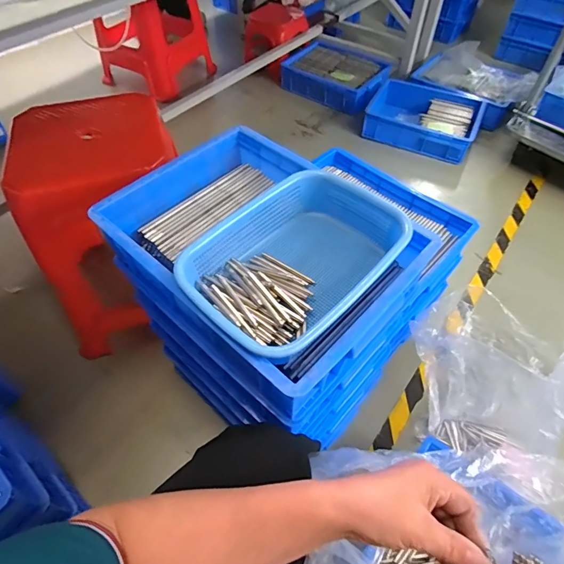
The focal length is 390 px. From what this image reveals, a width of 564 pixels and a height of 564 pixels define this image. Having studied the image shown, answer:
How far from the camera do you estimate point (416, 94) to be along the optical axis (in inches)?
60.82

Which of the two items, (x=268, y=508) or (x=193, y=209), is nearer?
(x=268, y=508)

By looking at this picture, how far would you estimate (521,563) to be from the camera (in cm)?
29.3

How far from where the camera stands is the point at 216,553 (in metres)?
0.313

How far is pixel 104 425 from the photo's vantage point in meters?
0.870

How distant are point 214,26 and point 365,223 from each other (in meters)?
2.306

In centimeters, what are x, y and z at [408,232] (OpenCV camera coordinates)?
(16.3, -6.4, 49.7)

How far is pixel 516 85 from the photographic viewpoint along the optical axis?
1452 mm

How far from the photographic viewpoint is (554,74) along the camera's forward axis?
1.209 metres

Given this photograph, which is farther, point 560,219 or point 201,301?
point 560,219

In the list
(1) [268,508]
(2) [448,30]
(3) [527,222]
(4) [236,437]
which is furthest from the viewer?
(2) [448,30]

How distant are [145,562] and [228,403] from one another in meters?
0.369

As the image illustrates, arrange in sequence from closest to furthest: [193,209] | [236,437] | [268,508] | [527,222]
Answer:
[268,508]
[236,437]
[193,209]
[527,222]

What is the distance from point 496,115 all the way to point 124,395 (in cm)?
160.2

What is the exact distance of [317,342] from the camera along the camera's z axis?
50.2 centimetres

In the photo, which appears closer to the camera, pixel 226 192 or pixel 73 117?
pixel 226 192

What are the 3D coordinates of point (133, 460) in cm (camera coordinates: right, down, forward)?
(-31.6, 37.8, 82.1)

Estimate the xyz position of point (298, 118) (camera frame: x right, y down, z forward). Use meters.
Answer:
(0.066, -0.663, 1.566)

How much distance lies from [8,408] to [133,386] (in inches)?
10.04

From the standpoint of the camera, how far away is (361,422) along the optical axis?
0.874 m

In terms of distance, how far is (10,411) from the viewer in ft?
2.781

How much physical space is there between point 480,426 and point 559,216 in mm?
844

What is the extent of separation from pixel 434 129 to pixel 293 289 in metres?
1.165
